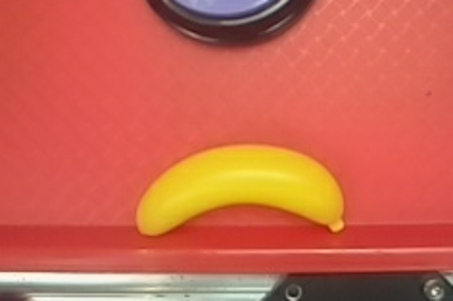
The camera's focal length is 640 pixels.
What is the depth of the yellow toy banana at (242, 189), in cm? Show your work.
Actual size ≈ 8.2 cm
Opposite edges: (145, 192), (341, 186)
Size in pixels = √((341 - 145)² + (192 - 186)²) = 196 px
Distance from the camera = focal length × actual size / size in pixels = 640 × 8.2 / 196 = 26.8 cm
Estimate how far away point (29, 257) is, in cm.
26.4
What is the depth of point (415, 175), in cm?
28.1
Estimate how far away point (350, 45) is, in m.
0.284
